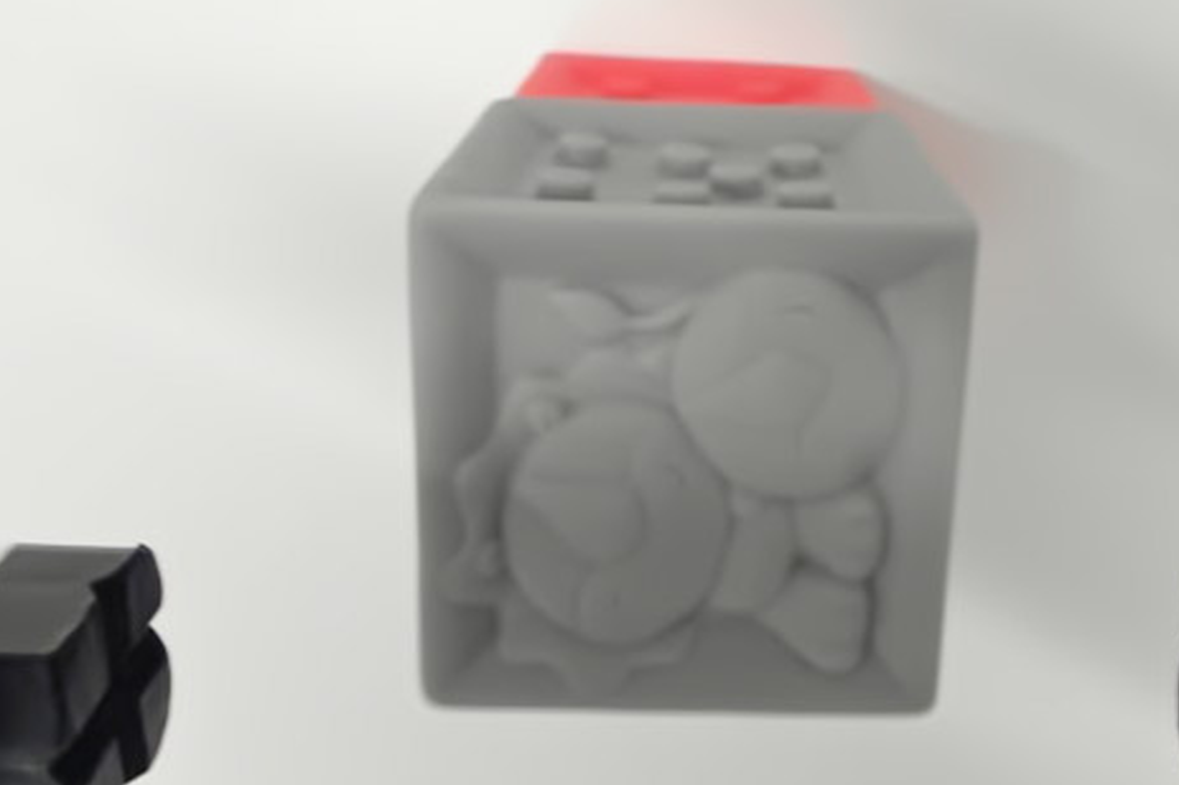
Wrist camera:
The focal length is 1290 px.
[request] Please check if the grey cube's width goes beyond 10cm.
[reply] no
[request] Determine the length of the grey cube. Answer in centimeters.
[reply] 7.4cm
